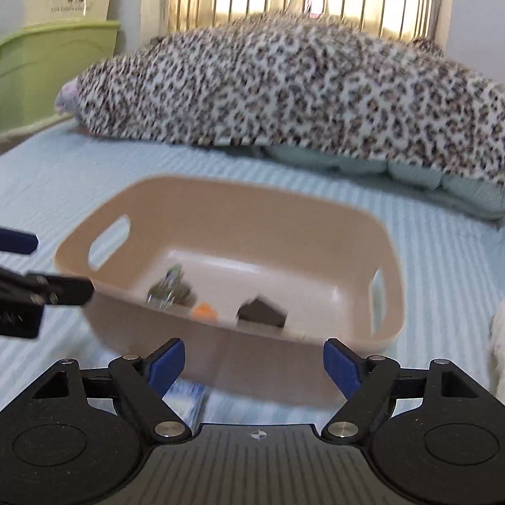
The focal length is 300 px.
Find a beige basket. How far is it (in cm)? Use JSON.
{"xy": [339, 220], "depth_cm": 32.0}
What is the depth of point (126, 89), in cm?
63.7
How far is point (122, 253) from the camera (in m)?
0.32
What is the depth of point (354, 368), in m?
0.10
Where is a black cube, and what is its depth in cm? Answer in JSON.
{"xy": [262, 313], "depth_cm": 29.1}
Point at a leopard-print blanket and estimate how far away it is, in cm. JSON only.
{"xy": [319, 91], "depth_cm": 50.4}
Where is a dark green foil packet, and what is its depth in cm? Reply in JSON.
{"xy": [170, 291], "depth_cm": 31.4}
